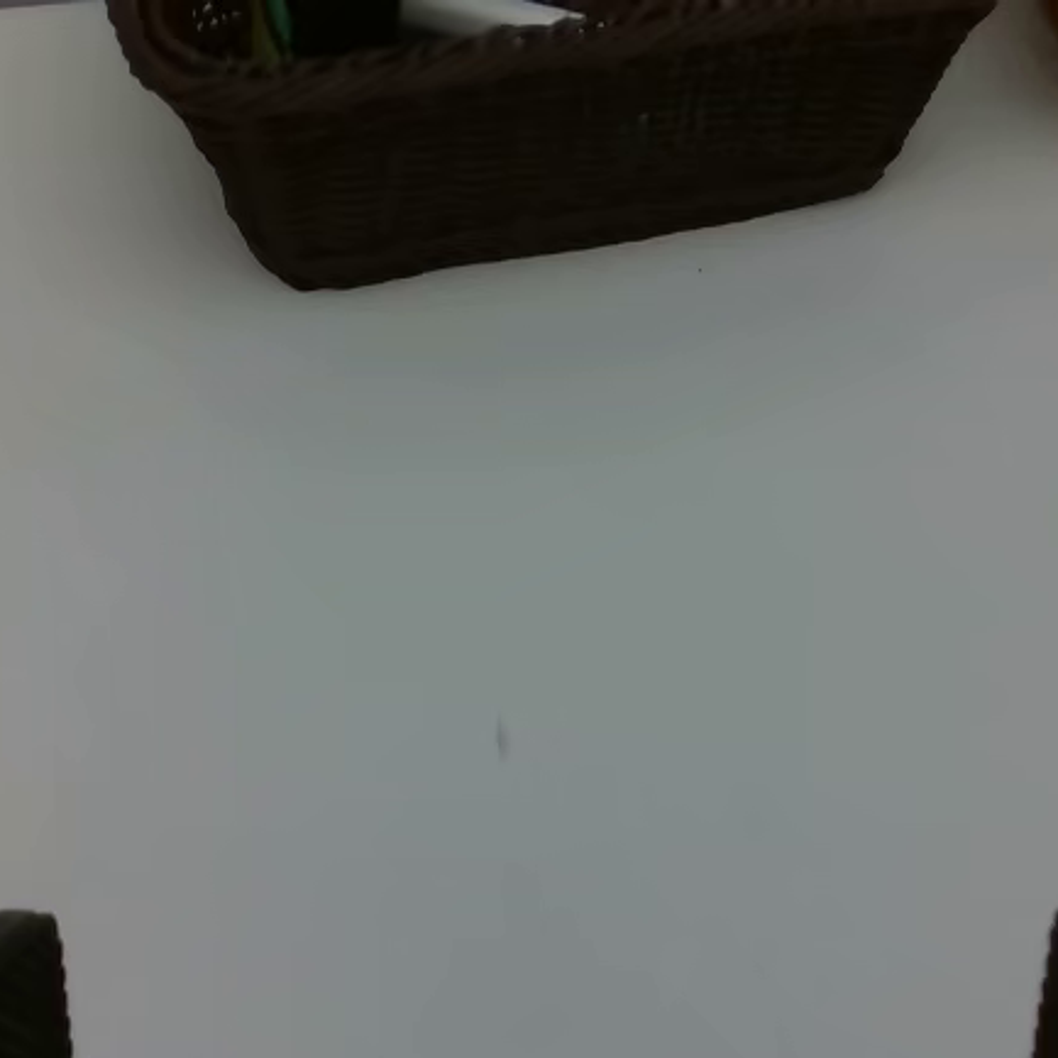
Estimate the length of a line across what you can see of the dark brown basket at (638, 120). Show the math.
True span ≈ 24.7 cm
Edge pixels: (196, 144), (900, 144)
Span in the image = 900 - 196 = 704 px
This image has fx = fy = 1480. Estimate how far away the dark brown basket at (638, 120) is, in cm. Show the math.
Depth = focal length · true span / span in the image = 1480 · 24.7 / 704 = 51.9 cm
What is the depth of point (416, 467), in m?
0.483
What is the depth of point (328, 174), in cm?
47.6
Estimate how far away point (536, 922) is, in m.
0.388
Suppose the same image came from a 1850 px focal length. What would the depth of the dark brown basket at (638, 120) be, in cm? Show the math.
Depth = focal length · true span / span in the image = 1850 · 24.7 / 704 = 64.9 cm
